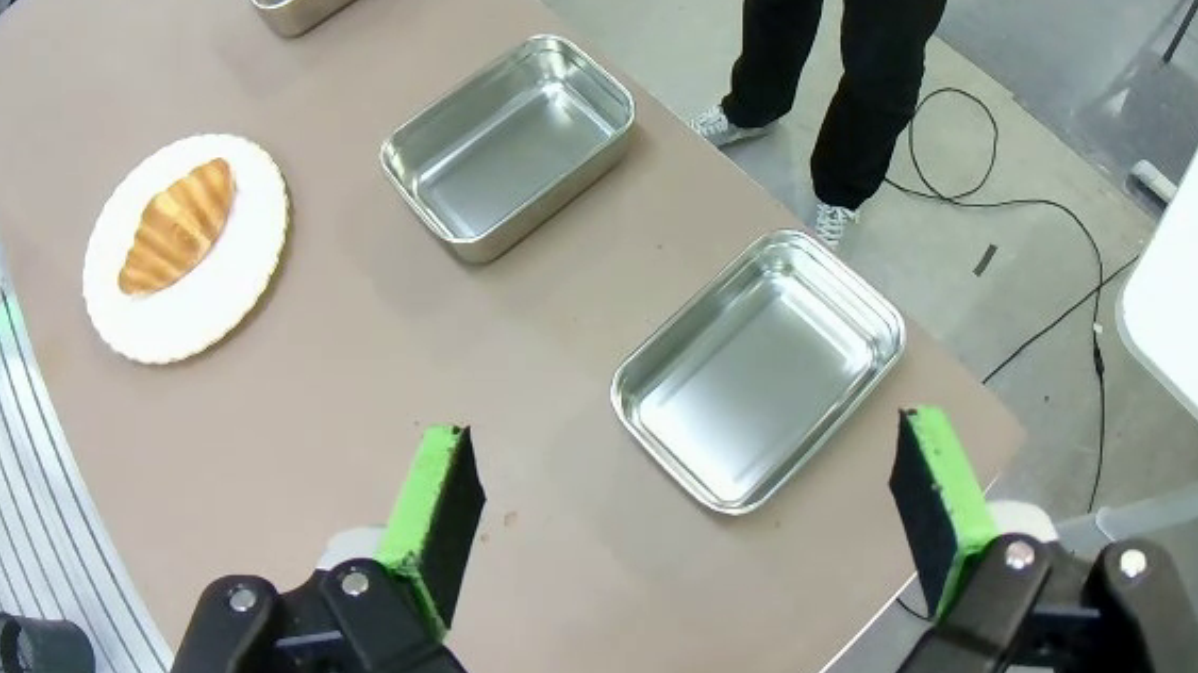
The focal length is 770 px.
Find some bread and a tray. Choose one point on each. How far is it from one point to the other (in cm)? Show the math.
Bread: pixel (179, 226), depth ≈ 56.6 cm
Tray: pixel (760, 369), depth ≈ 54.7 cm
Offset in the image plane ≈ 48.6 cm
Depth offset = 56.6 - 54.7 = 1.9 cm
Distance = √(offset in the image plane² + depth offset²) = √(48.6² + 1.9²) = 48.6 cm
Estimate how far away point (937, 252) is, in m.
1.59
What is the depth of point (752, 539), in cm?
49.1
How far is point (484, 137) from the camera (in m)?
0.65
